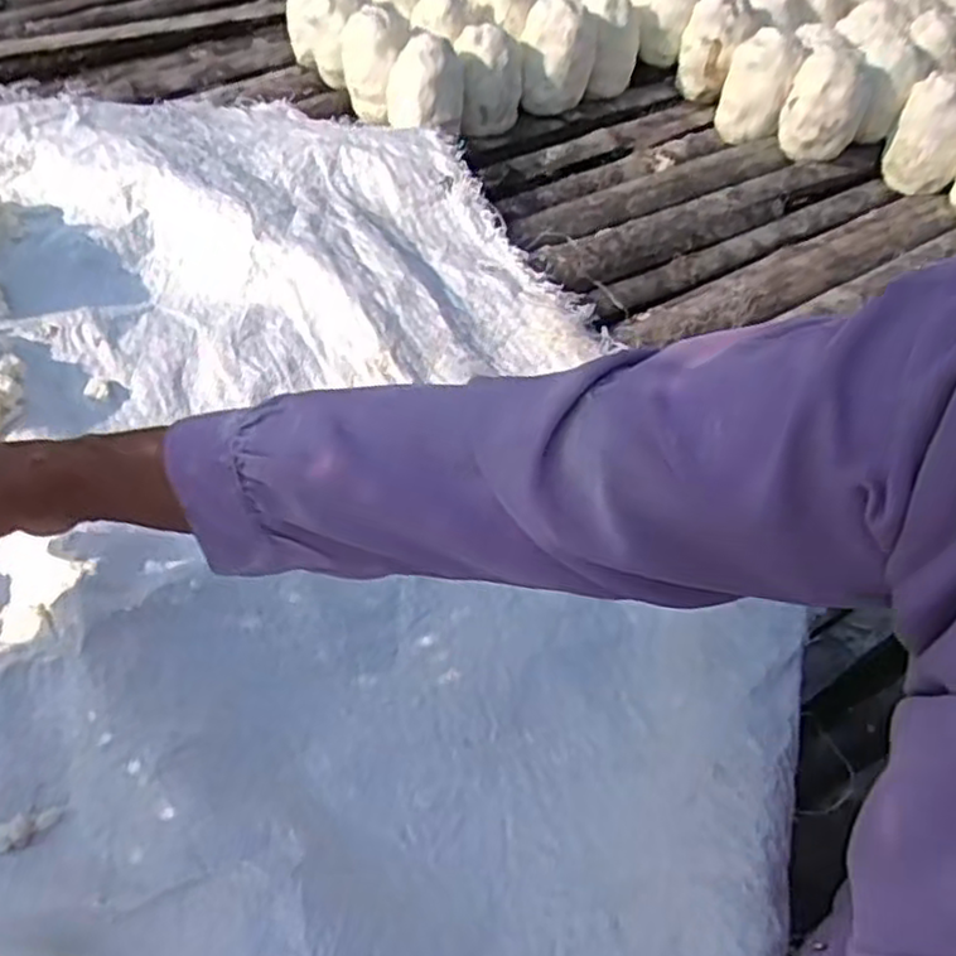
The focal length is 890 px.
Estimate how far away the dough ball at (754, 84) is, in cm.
96.4
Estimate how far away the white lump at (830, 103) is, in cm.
92.9
